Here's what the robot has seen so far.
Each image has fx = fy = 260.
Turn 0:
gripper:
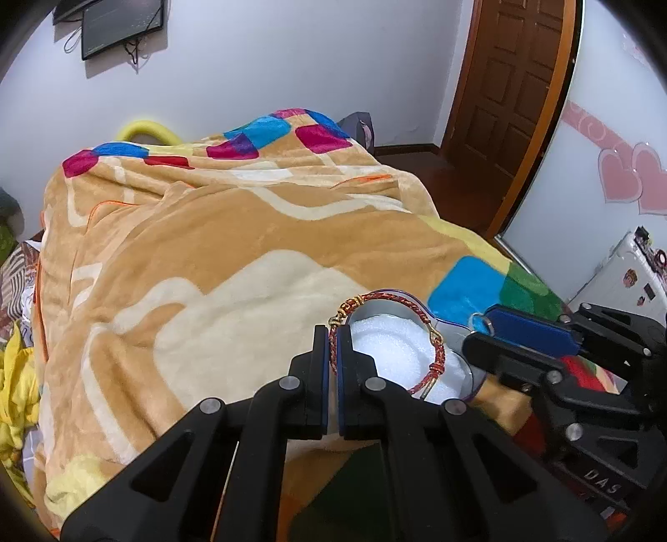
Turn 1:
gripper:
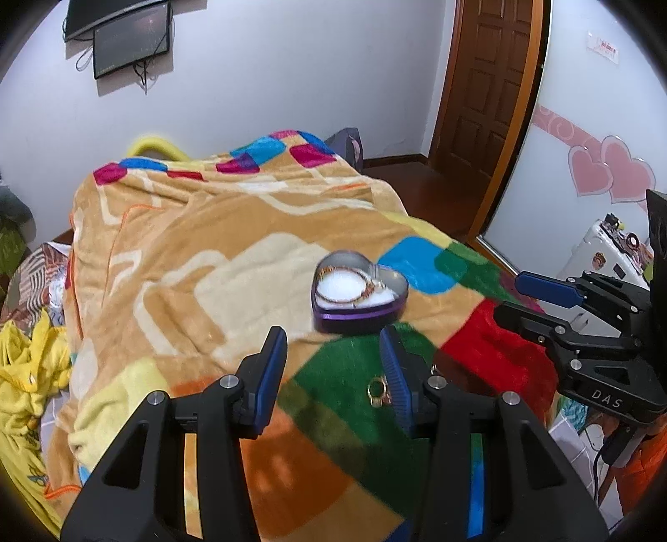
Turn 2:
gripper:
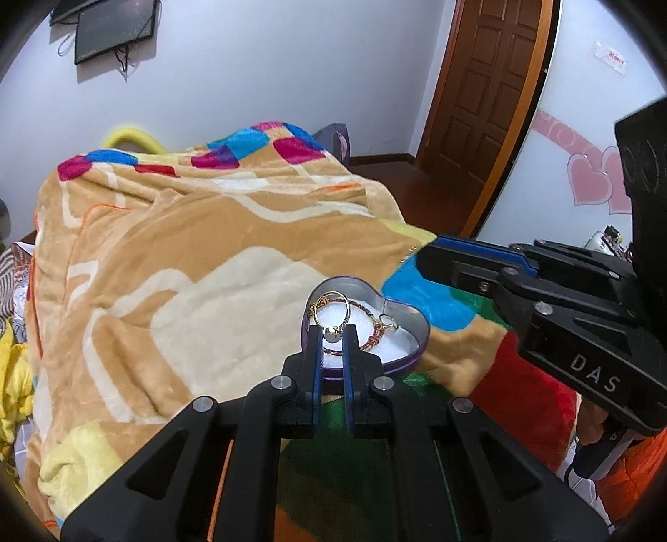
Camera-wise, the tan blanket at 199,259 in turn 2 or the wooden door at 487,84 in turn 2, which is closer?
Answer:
the tan blanket
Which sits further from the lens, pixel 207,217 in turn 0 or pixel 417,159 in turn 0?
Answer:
pixel 417,159 in turn 0
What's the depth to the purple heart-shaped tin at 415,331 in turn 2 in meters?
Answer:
~0.189 m
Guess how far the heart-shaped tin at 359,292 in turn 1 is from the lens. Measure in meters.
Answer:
~0.261 m
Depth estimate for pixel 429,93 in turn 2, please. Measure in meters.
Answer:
~1.587 m
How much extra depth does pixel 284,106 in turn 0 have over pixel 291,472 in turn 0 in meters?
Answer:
~1.025 m
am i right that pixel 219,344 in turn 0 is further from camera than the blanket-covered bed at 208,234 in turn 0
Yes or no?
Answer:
no
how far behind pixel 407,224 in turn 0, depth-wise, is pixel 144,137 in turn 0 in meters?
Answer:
~0.552 m
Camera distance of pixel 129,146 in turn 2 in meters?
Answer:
~0.821 m
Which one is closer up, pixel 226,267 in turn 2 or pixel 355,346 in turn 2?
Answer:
pixel 355,346 in turn 2
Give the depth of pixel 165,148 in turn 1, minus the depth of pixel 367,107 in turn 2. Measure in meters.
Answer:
-0.496 m
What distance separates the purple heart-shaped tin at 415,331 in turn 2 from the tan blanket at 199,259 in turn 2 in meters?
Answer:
~0.214 m
